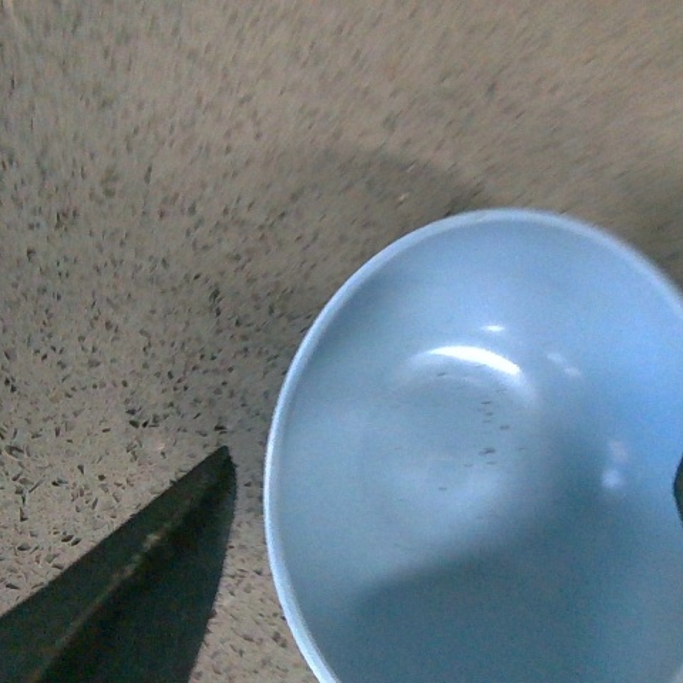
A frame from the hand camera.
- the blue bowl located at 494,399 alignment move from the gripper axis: 23mm to the right; 39mm down
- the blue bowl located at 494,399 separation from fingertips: 89mm
